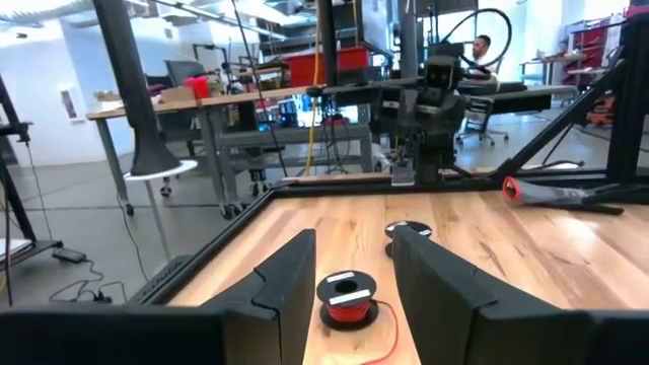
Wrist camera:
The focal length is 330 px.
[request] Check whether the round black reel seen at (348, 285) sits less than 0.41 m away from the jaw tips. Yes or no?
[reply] yes
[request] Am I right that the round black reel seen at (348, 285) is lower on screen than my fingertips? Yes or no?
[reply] yes
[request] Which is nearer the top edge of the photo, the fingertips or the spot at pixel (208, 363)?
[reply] the fingertips
